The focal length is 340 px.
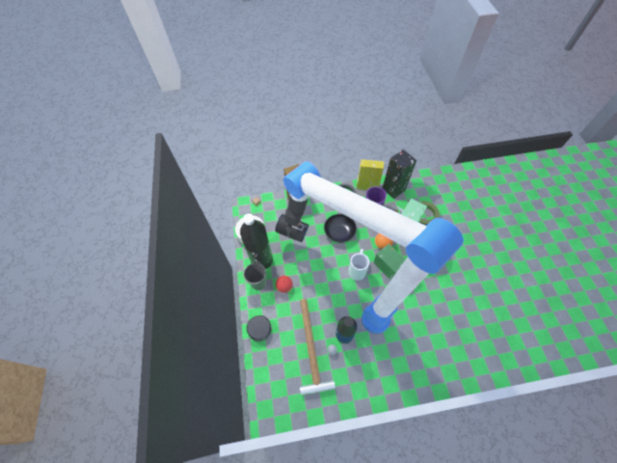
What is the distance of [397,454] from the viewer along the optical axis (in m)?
1.628

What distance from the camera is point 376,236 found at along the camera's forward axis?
1337mm

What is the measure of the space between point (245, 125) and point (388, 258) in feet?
6.286

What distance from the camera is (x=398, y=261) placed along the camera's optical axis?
1.243 metres

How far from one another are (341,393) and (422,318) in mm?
383

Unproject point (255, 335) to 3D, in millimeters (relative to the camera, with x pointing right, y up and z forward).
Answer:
(-179, -353, 1169)

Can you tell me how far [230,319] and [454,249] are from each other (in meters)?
1.407

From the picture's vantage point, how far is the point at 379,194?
1.406m

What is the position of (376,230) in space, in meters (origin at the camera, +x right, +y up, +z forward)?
(0.150, 0.003, 0.760)

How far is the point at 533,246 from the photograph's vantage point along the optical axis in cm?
135.5

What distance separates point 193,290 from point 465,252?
103.8cm

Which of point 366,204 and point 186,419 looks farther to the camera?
point 186,419

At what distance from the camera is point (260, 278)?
1.304 meters

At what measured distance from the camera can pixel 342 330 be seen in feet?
3.533

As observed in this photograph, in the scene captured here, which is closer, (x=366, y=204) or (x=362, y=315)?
(x=366, y=204)

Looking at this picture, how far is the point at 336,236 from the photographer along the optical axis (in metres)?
1.387

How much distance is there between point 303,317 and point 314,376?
0.197 metres

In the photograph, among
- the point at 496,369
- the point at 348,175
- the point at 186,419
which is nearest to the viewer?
the point at 186,419

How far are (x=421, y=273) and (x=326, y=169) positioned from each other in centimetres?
184.3

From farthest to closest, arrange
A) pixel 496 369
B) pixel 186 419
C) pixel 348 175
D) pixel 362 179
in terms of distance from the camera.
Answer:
pixel 348 175, pixel 362 179, pixel 496 369, pixel 186 419

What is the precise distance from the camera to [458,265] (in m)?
1.320

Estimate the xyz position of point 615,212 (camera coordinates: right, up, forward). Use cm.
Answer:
(127.4, 7.8, 142.5)
